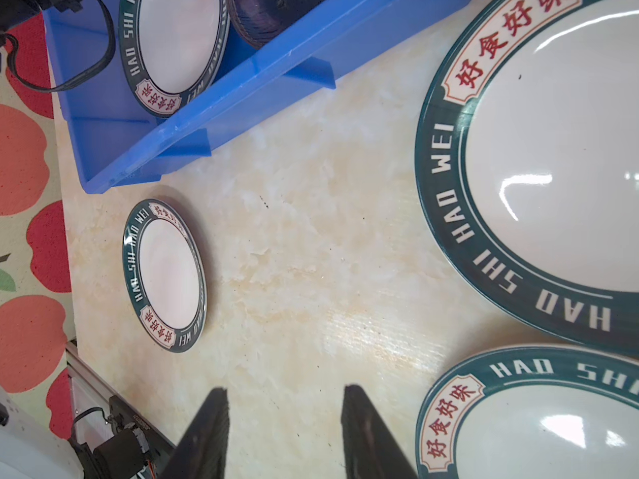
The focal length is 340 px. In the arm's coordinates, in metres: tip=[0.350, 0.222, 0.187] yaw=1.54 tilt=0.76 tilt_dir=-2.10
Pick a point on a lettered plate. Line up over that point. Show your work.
Lettered plate: at (582, 158)
Where the gripper would land: (445, 265)
Error right in the image ≈ 0.063 m
Error up in the image ≈ 0.065 m
Image right, in the arm's axes = (cos(yaw), sin(yaw)) = (cos(1.54), sin(1.54)) = (0.031, 1.000)
Image up, in the arm's axes = (-sin(yaw), cos(yaw)) = (-1.000, 0.031)
Move = error right × image right + error up × image up = 0.063 × (0.031, 1.000) + 0.065 × (-1.000, 0.031) = (-0.063, 0.065) m
Goal = tip + move = (0.350, 0.222) + (-0.063, 0.065) = (0.287, 0.287) m
Length of the move = √((-0.063)² + 0.065²) = 0.091 m
Already lined up (within 0.02 m)? 0.091 ≥ 0.02, so no
